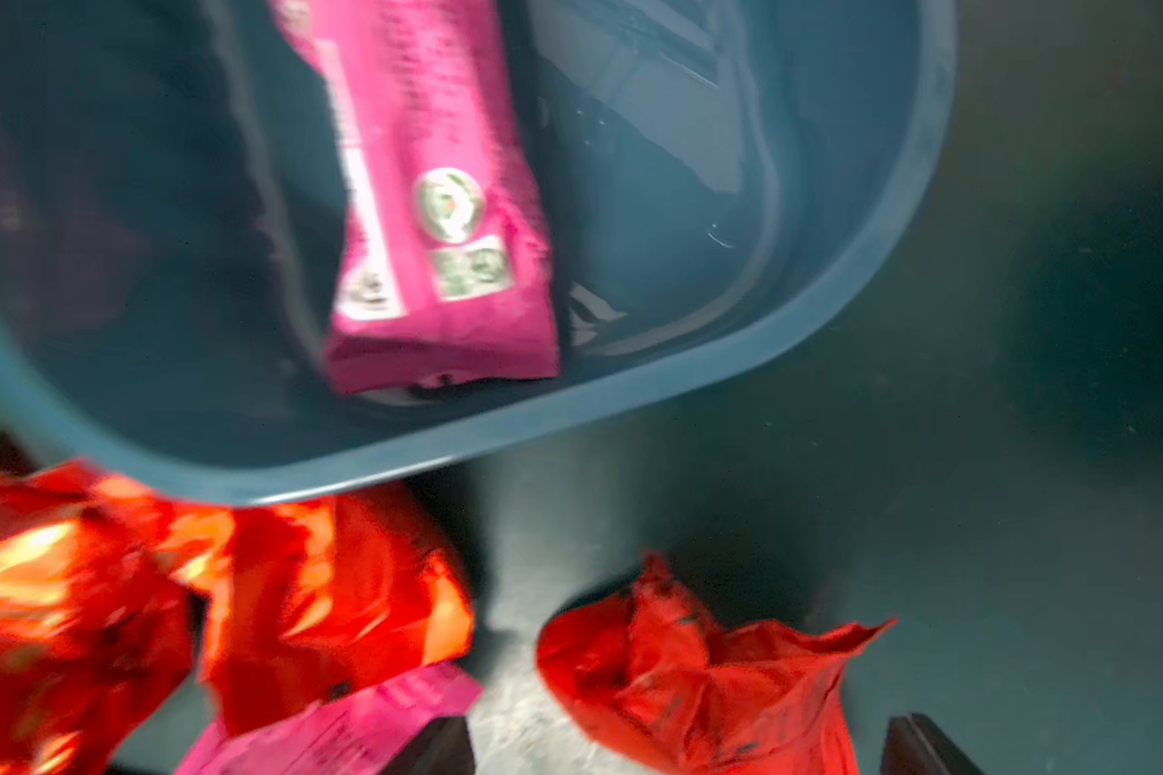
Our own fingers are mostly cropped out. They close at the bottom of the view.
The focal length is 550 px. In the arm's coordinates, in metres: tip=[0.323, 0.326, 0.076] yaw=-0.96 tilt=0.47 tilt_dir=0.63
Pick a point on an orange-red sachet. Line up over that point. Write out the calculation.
Orange-red sachet: at (712, 704)
Going straight down, the gripper lands at: (673, 724)
Offset right in the image ≈ 0.008 m
Offset up in the image ≈ 0.003 m
Image right, in the arm's axes = (cos(yaw), sin(yaw)) = (cos(-0.96), sin(-0.96)) = (0.574, -0.819)
Image up, in the arm's axes = (-sin(yaw), cos(yaw)) = (0.819, 0.574)
Move = offset right × image right + offset up × image up = 0.008 × (0.574, -0.819) + 0.003 × (0.819, 0.574) = (0.007, -0.005) m
New position = tip + move = (0.323, 0.326) + (0.007, -0.005) = (0.330, 0.321) m
Length of the move = √(0.007² + (-0.005)²) = 0.009 m
Lined up before the move (within 0.02 m)? 0.009 < 0.02, so yes
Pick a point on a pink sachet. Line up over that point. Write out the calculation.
Pink sachet: at (442, 308)
Going straight down, the gripper lands at: (673, 724)
Offset right in the image ≈ -0.053 m
Offset up in the image ≈ 0.082 m
Image right, in the arm's axes = (cos(yaw), sin(yaw)) = (cos(-0.96), sin(-0.96)) = (0.574, -0.819)
Image up, in the arm's axes = (-sin(yaw), cos(yaw)) = (0.819, 0.574)
Move = offset right × image right + offset up × image up = -0.053 × (0.574, -0.819) + 0.082 × (0.819, 0.574) = (0.037, 0.090) m
New position = tip + move = (0.323, 0.326) + (0.037, 0.090) = (0.360, 0.416) m
Length of the move = √(0.037² + 0.090²) = 0.097 m
Lined up before the move (within 0.02 m)? 0.097 ≥ 0.02, so no
